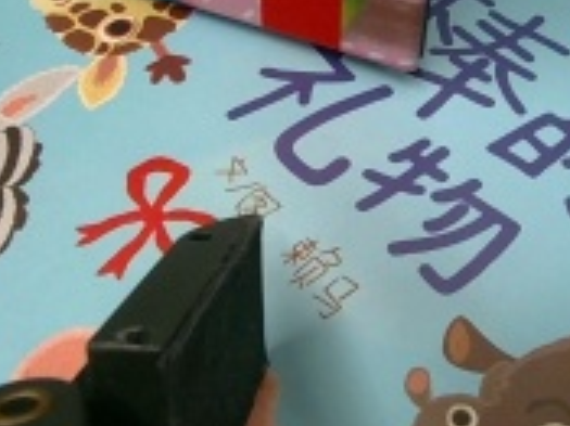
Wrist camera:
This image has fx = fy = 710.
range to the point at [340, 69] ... 141 mm
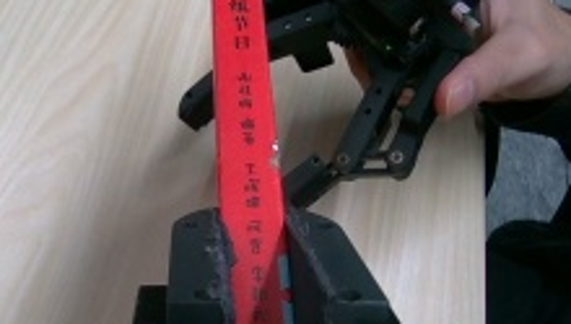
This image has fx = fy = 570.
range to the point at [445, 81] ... 246 mm
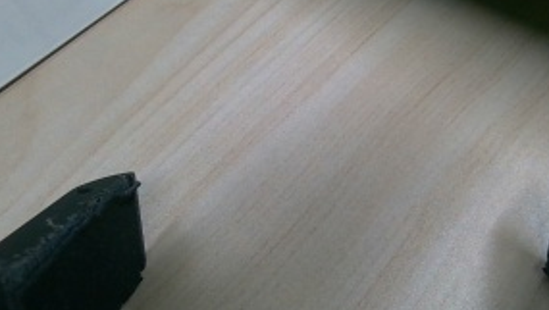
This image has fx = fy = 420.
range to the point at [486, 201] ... 99 mm
